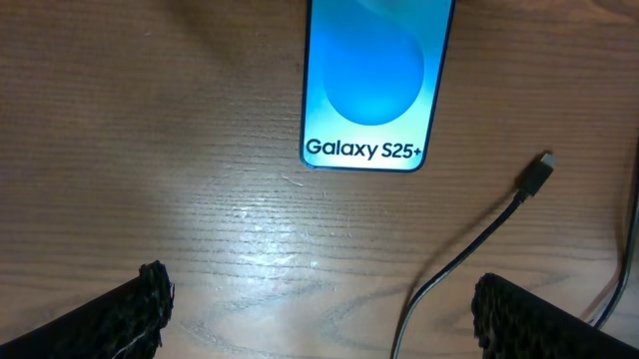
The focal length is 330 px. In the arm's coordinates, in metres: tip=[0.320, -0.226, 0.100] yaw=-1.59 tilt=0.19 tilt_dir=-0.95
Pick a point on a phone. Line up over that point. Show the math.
Phone: pixel (369, 84)
Where the gripper would land: (292, 175)
Error right in the picture ≈ 0.041 m
Error up in the picture ≈ 0.054 m
Picture right, in the arm's axes = (cos(yaw), sin(yaw)) = (cos(-1.59), sin(-1.59)) = (-0.019, -1.000)
Picture up, in the arm's axes = (-sin(yaw), cos(yaw)) = (1.000, -0.019)
Move = error right × picture right + error up × picture up = 0.041 × (-0.019, -1.000) + 0.054 × (1.000, -0.019) = (0.053, -0.042) m
New position = tip + move = (0.320, -0.226) + (0.053, -0.042) = (0.373, -0.268) m
Length of the move = √(0.053² + (-0.042)²) = 0.068 m
Already lined up (within 0.02 m)? 0.068 ≥ 0.02, so no
